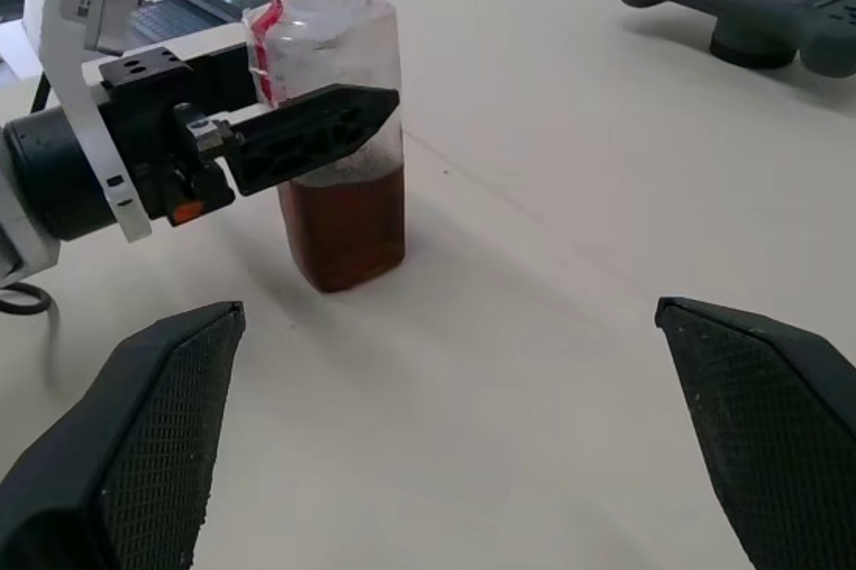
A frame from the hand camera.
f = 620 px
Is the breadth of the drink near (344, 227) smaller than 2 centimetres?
No.
